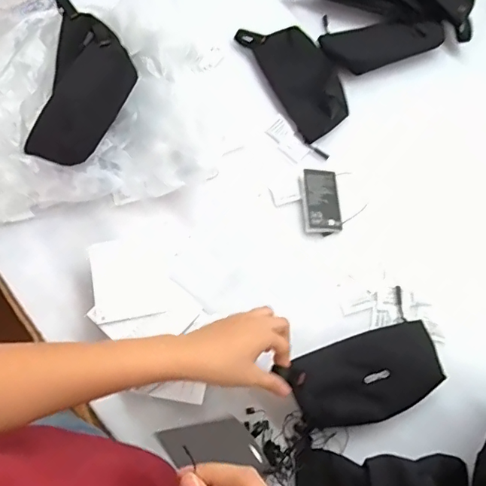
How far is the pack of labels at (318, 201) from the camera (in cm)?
65.3
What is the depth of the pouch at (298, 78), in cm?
72.4
